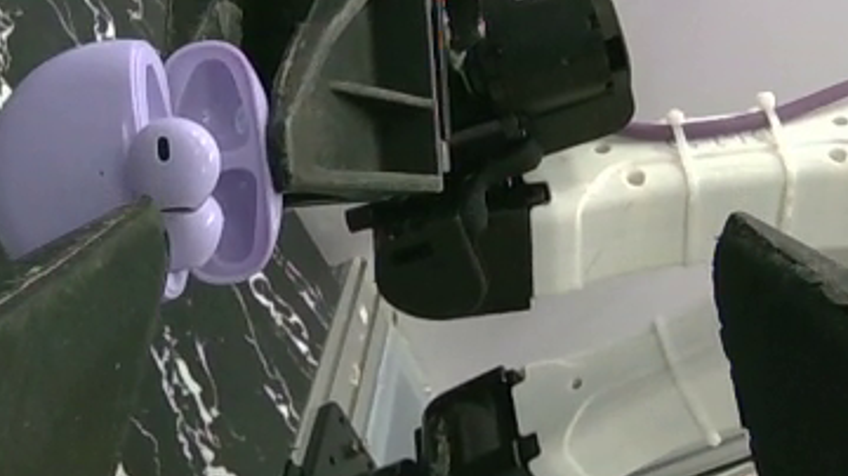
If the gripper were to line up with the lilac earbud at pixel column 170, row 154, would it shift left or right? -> left
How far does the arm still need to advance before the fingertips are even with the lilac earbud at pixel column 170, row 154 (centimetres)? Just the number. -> 1.3
